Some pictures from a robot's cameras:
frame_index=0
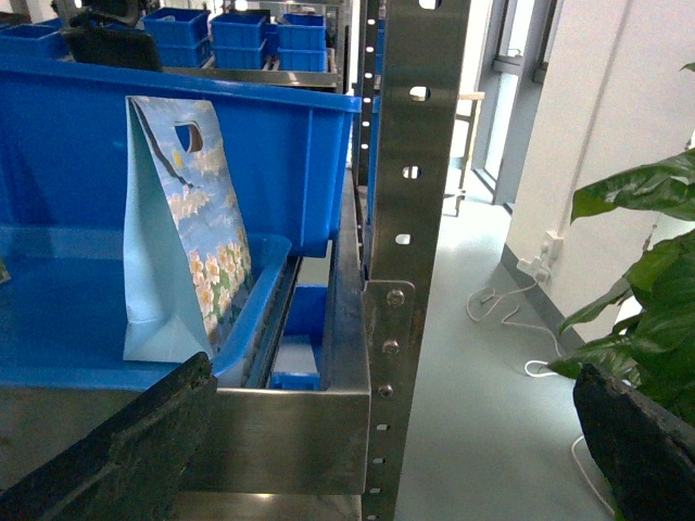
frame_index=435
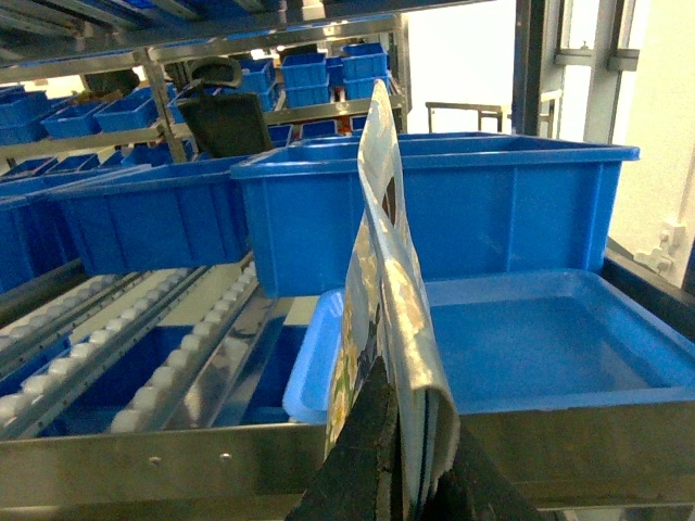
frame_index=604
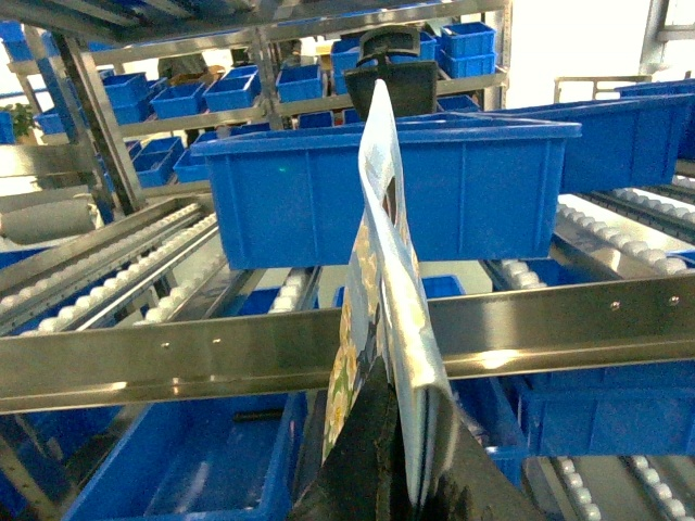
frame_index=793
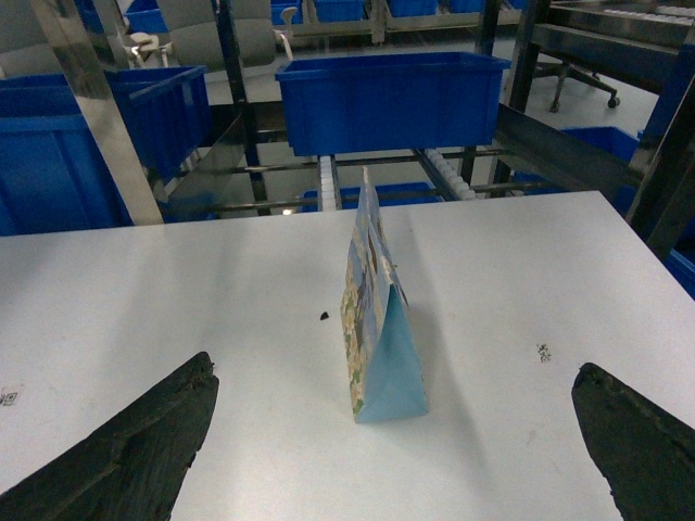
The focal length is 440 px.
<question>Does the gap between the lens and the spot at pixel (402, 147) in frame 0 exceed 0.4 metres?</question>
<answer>no</answer>
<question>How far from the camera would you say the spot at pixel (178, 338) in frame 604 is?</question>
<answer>0.484 metres</answer>
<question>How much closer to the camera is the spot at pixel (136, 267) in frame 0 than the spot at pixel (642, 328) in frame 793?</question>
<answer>0.151 metres</answer>
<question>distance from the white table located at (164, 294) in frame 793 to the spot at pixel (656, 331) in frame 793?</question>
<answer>0.480 metres</answer>
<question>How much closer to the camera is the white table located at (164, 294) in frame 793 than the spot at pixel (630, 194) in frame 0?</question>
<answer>0.371 metres</answer>
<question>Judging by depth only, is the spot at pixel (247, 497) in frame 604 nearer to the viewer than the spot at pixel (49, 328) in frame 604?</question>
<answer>no</answer>
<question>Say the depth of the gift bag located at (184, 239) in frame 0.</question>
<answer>0.248 metres</answer>
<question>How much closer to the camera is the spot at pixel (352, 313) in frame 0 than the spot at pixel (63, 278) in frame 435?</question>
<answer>0.520 metres</answer>
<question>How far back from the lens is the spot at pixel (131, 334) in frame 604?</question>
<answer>0.483 metres</answer>
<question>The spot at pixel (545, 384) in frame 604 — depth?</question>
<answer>0.871 metres</answer>
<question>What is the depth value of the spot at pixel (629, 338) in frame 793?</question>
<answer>0.389 metres</answer>
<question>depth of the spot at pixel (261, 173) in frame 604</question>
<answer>0.552 metres</answer>
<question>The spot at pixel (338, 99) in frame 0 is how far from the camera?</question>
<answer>0.412 metres</answer>
